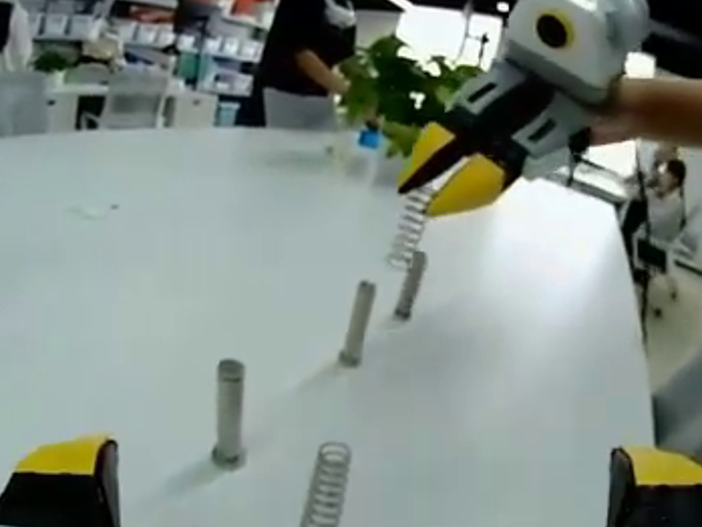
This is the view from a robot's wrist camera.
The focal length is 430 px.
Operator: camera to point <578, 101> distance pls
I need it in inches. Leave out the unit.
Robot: 9.1
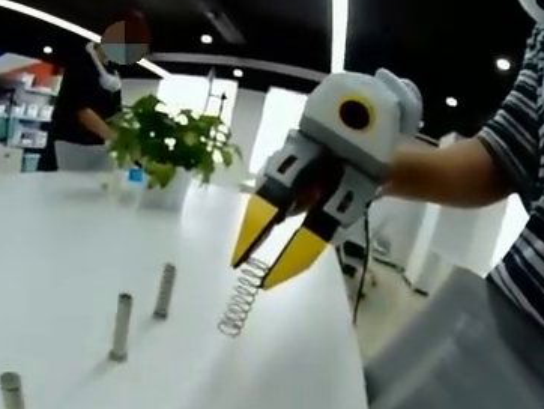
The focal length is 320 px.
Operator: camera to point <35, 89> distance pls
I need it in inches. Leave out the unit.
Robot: 141.1
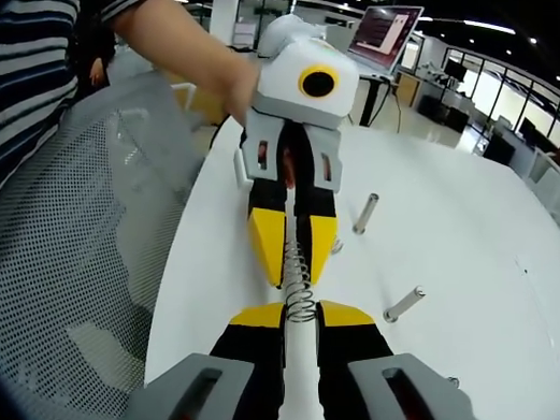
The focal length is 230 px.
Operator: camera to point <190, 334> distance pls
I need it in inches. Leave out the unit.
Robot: 6.6
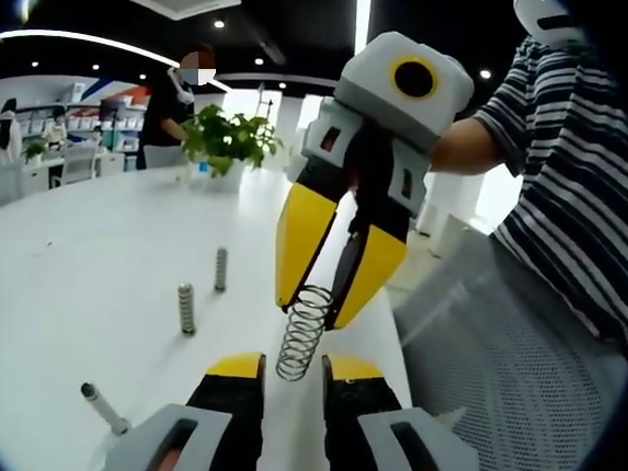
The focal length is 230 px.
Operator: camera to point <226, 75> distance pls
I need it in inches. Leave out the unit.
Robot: 152.9
